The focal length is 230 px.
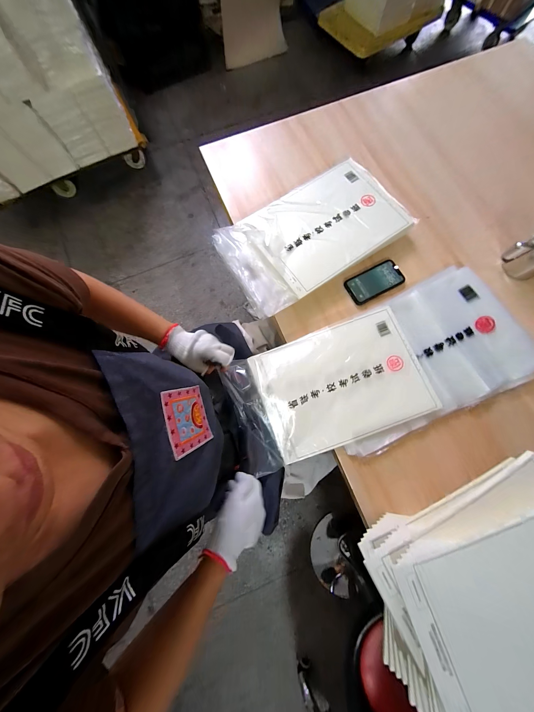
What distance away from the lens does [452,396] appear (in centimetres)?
51.2

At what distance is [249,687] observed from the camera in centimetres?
109.4

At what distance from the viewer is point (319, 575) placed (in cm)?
129.5

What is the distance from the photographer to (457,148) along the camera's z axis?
65.4 centimetres

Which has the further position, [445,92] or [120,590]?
[445,92]

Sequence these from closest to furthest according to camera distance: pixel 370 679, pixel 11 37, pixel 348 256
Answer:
pixel 348 256 < pixel 370 679 < pixel 11 37

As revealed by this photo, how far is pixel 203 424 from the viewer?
0.33 metres

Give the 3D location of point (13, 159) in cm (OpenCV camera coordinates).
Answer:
(-144.9, -112.6, 128.8)

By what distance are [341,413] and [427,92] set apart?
97.4 cm

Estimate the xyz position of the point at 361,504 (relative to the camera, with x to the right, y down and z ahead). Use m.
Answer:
(0.203, 0.321, 0.487)

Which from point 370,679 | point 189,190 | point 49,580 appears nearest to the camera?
point 49,580

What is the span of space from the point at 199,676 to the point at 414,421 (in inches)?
72.43

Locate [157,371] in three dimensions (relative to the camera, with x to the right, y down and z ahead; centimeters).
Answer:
(-13.5, 1.9, 27.8)

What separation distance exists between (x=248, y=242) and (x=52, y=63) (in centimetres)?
155.4

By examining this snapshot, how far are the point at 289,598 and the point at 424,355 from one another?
156.9cm

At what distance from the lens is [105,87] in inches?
47.90

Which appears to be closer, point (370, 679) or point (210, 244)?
point (370, 679)

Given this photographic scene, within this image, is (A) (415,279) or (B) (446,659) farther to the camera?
(A) (415,279)

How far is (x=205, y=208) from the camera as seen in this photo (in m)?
1.63

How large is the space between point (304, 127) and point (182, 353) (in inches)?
33.18

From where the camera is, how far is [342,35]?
1690 mm

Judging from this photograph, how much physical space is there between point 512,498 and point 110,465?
0.58m

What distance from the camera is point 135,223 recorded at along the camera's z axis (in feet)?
5.39
